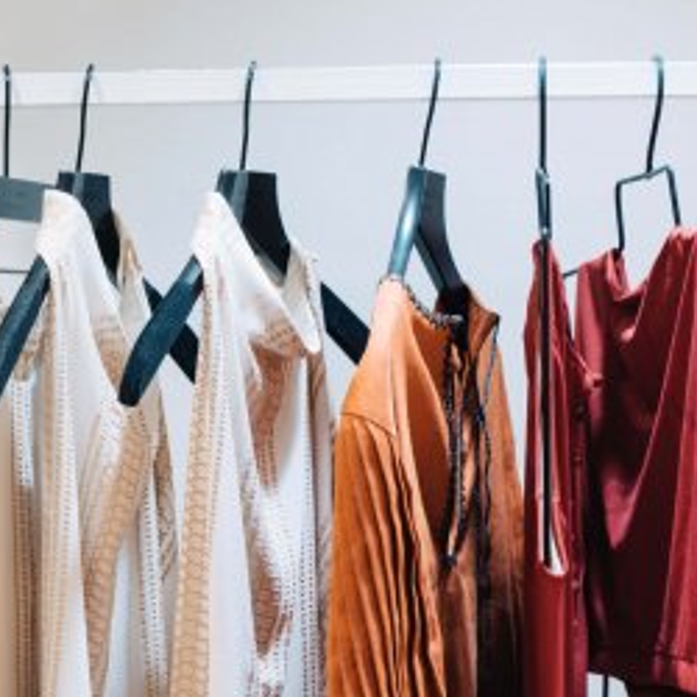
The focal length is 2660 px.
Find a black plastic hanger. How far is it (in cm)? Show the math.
Pixel: (266, 246)
Edge pixels: (132, 405), (257, 65)
Size in pixels = sqrt((257 - 132)^2 + (405 - 65)^2) = 362 px
Actual size: about 30.9 cm
Distance from the camera = focal length * actual size / size in pixels = 2660 * 30.9 / 362 = 227.1 cm
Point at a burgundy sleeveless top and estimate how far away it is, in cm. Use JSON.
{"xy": [667, 486], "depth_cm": 219.2}
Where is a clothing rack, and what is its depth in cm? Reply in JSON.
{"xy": [355, 82], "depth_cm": 219.3}
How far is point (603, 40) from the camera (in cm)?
300.3
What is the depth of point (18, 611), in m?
2.077
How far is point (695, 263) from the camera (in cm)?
216.3
